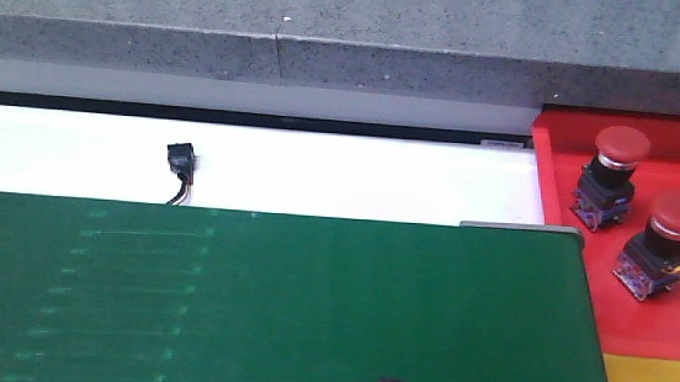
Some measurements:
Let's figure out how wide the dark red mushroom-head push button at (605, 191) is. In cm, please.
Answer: 3.8 cm
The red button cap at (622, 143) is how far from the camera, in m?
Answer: 0.432 m
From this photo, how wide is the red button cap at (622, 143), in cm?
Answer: 3.6 cm
